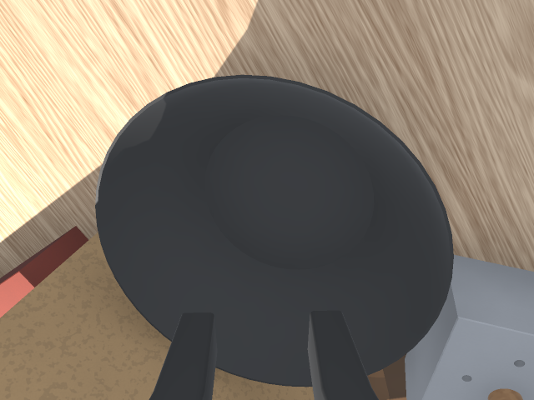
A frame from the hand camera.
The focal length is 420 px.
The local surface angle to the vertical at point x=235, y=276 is 33 deg.
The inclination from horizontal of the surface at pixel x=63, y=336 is 90 deg.
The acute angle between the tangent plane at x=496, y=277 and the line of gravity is 0 deg.
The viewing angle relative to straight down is 31 deg.
